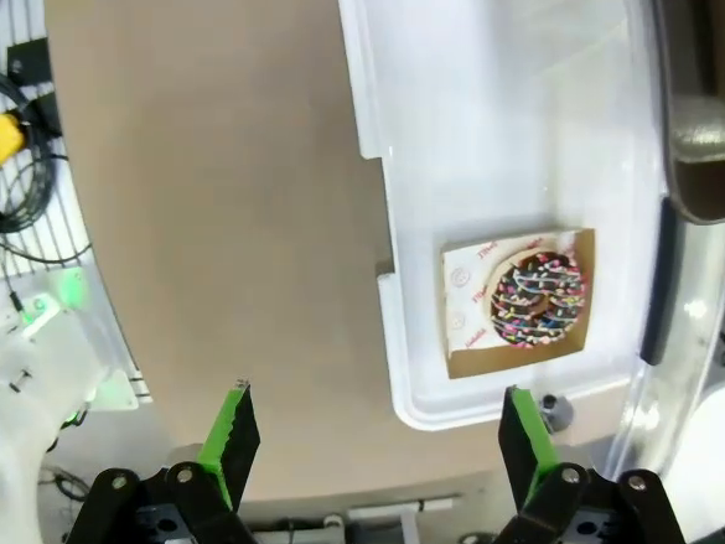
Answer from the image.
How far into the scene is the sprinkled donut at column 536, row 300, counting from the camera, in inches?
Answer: roughly 14 inches
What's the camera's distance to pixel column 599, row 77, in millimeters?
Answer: roughly 329 millimeters
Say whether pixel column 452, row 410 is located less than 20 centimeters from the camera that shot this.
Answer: no
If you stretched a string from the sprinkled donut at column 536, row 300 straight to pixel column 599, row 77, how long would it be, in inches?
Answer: roughly 8 inches
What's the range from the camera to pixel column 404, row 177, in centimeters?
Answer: roughly 35 centimeters
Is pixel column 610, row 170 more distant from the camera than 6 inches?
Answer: yes
